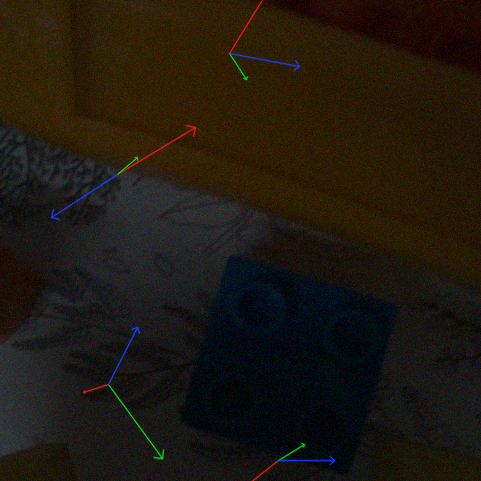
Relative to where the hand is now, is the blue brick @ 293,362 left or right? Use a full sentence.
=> The side of the gripper that the blue brick @ 293,362 is on is the right.
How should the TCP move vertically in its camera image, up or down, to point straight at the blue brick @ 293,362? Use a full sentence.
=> Aiming the end effector at the blue brick @ 293,362 requires, in the camera image, a move up.
